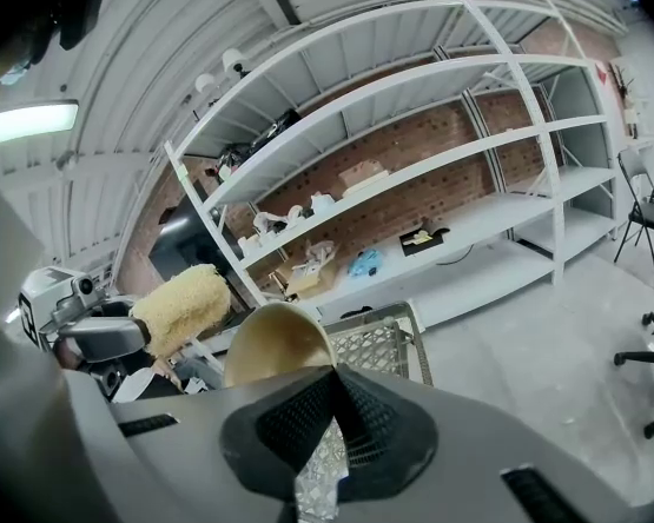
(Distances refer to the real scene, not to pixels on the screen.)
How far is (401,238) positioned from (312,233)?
724 millimetres

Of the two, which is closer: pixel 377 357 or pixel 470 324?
pixel 377 357

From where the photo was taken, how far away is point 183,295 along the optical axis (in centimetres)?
10.4

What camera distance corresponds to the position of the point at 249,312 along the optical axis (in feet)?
4.833

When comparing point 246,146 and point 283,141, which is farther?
point 246,146

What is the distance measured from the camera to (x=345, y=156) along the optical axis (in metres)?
1.218

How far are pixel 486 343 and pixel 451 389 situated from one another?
32.8 cm

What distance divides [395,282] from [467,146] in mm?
1101

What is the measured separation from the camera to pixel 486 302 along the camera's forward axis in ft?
2.600

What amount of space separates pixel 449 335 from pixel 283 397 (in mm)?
1198

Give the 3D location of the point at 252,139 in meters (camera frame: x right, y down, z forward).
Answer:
(-0.589, -0.965, 1.222)

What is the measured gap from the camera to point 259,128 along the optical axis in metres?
1.130

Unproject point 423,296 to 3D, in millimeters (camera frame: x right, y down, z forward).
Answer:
(663, 233, 1105)

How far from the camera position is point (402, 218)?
1.298 m

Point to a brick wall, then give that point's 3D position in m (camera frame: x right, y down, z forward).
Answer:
[462, 167], at (0.997, -0.724, 1.052)

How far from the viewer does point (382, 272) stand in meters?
0.863

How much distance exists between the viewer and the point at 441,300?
981 millimetres

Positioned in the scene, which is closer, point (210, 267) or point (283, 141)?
point (210, 267)
